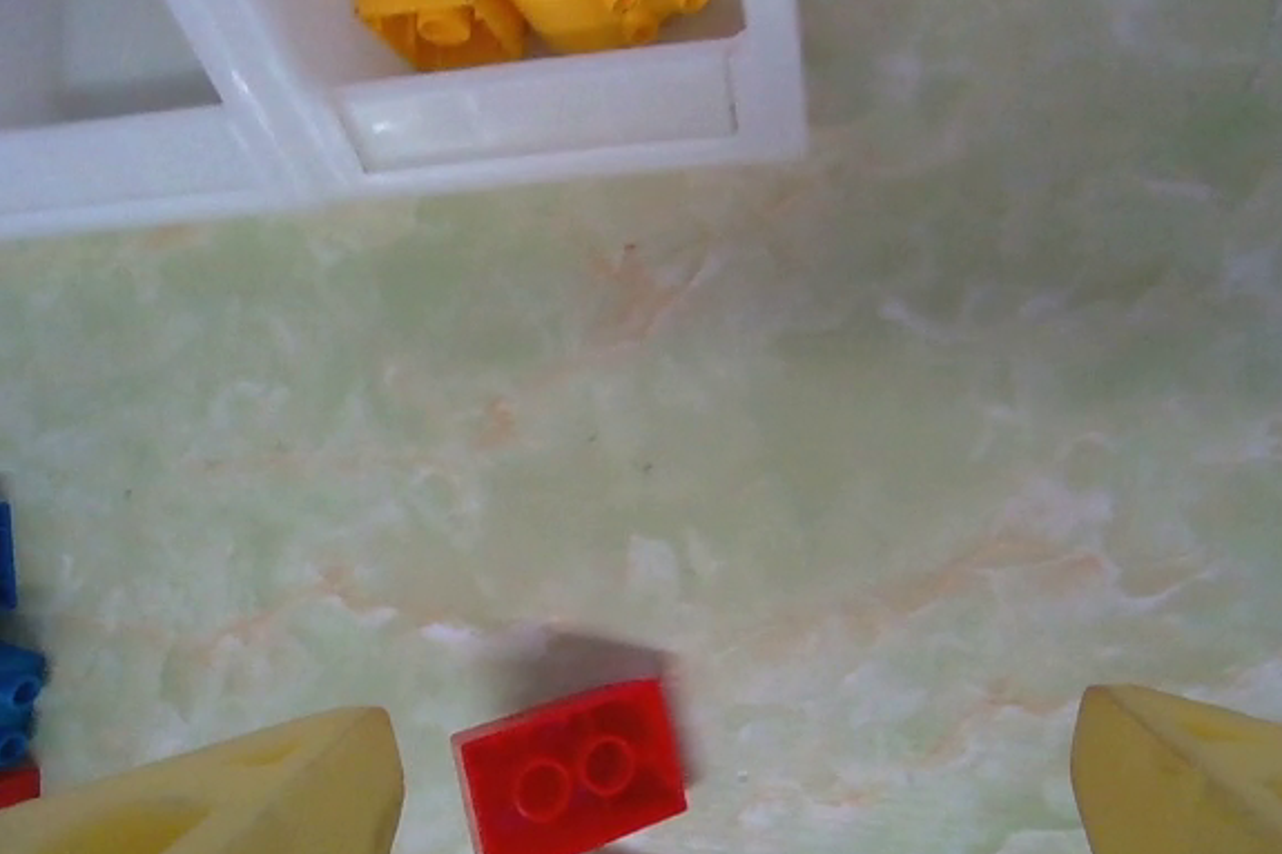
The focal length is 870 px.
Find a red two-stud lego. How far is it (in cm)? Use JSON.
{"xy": [569, 779], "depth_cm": 19.9}
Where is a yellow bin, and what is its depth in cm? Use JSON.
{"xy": [545, 108], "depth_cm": 19.3}
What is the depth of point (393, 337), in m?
0.240
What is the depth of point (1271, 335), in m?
0.198
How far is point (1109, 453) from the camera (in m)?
0.203
